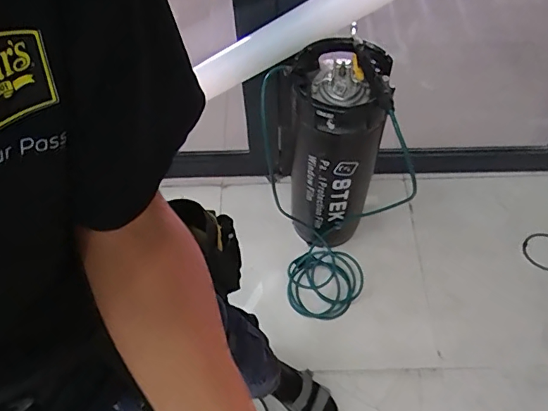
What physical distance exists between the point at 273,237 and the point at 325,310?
0.990 feet

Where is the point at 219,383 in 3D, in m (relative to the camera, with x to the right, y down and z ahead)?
(-0.038, 0.124, 0.325)

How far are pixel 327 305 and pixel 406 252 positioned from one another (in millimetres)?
278

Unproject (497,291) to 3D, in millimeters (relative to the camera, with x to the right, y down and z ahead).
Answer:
(665, 257, 1399)

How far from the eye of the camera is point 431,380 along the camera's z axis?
1213 millimetres

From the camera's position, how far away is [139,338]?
32.9 centimetres

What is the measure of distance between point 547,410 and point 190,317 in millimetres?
1212

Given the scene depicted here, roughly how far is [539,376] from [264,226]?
0.875m

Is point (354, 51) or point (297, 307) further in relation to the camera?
point (297, 307)

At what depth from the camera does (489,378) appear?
4.066ft

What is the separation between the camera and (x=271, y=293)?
58.37 inches

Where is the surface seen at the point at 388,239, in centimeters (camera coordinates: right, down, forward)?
(33.2, 9.9, 136.5)

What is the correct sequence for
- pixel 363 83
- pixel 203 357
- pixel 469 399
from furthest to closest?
pixel 469 399
pixel 363 83
pixel 203 357

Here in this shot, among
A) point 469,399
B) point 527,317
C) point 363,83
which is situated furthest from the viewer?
point 527,317

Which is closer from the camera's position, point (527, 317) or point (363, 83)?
point (363, 83)

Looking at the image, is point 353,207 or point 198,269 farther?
point 353,207

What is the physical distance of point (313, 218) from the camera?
127.3cm

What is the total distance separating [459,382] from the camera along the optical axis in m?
1.223

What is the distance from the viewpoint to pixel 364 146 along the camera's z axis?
1.008 m

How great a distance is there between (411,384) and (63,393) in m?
1.012

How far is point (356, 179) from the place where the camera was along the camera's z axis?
110.8 centimetres

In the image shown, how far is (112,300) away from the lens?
13.16 inches

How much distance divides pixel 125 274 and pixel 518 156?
1461 millimetres
